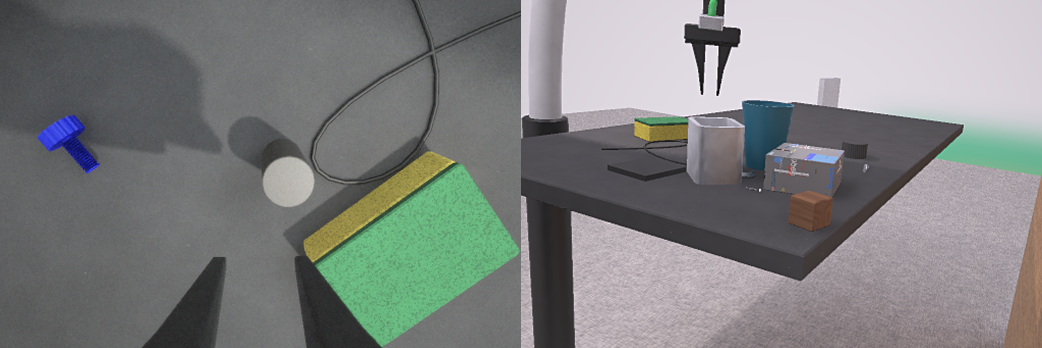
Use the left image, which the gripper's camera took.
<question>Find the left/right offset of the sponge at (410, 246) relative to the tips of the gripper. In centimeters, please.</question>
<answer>right by 8.8</answer>
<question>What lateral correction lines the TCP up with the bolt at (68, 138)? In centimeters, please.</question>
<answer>left by 11.5</answer>
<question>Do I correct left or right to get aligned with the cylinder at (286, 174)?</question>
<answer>right</answer>
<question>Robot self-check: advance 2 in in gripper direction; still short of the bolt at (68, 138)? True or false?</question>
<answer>True.</answer>
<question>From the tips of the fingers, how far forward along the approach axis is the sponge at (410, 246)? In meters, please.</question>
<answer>0.062</answer>
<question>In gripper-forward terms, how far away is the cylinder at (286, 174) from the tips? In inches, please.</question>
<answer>1.8</answer>
